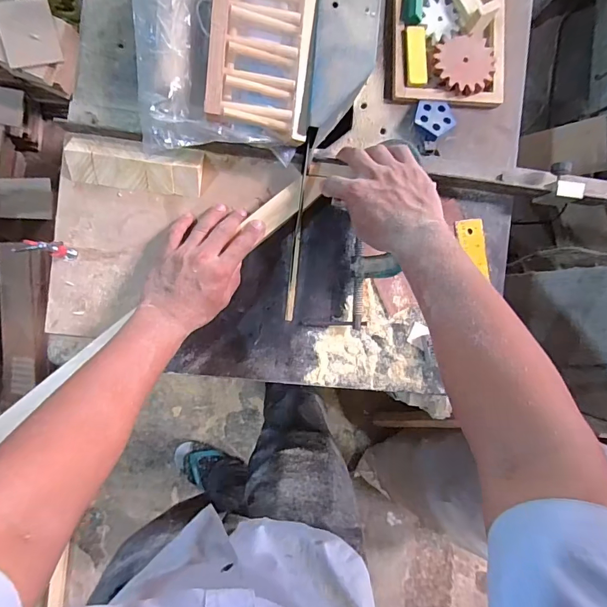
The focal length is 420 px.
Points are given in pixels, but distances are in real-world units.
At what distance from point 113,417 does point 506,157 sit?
1.950 feet

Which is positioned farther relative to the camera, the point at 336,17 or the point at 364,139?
the point at 364,139

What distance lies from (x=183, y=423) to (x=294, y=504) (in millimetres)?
823

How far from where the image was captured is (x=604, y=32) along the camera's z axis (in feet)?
4.401

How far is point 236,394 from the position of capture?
4.287ft

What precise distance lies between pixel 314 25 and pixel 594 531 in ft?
1.716

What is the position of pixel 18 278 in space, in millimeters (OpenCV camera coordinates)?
(-657, -57, 955)

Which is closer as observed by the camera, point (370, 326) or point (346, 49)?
point (346, 49)

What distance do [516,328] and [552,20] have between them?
1669 millimetres

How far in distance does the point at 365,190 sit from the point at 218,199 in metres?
0.198

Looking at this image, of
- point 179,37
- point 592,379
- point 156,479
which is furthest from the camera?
point 156,479

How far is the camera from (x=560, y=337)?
2.416ft

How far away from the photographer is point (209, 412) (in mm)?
1299

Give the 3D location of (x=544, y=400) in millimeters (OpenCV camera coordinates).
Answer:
(160, 65, 276)

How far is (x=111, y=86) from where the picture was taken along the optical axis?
52.9 cm

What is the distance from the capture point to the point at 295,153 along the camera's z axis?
524 millimetres

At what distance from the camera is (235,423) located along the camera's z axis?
1.301 metres

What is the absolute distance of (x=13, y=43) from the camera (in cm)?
91.1

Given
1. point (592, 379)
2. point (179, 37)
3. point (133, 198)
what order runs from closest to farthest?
point (179, 37) → point (133, 198) → point (592, 379)

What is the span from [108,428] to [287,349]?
259mm

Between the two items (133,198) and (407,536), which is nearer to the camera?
(133,198)

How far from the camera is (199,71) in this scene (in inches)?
19.16

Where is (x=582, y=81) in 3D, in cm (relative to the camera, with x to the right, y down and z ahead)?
(94.8, -75.4, 140.9)
